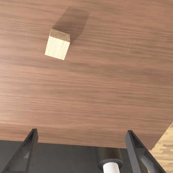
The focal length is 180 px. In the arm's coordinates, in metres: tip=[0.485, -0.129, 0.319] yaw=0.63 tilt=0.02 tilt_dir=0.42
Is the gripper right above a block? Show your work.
Block: at (57, 44)
Going straight down, the gripper lands at: (73, 26)
Gap right in the image ≈ -0.029 m
Gap up in the image ≈ -0.019 m
Image right, in the arm's axes = (cos(yaw), sin(yaw)) = (cos(0.63), sin(0.63)) = (0.808, 0.589)
Image up, in the arm's axes = (-sin(yaw), cos(yaw)) = (-0.589, 0.808)
Move = gap right * image right + gap up * image up = -0.029 * (0.808, 0.589) + (-0.019) * (-0.589, 0.808) = (-0.012, -0.032) m
New position = tip + move = (0.485, -0.129) + (-0.012, -0.032) = (0.473, -0.161) m
Length of the move = sqrt((-0.012)^2 + (-0.032)^2) = 0.034 m
Lined up (within 0.02 m)? 0.034 >= 0.02, so no
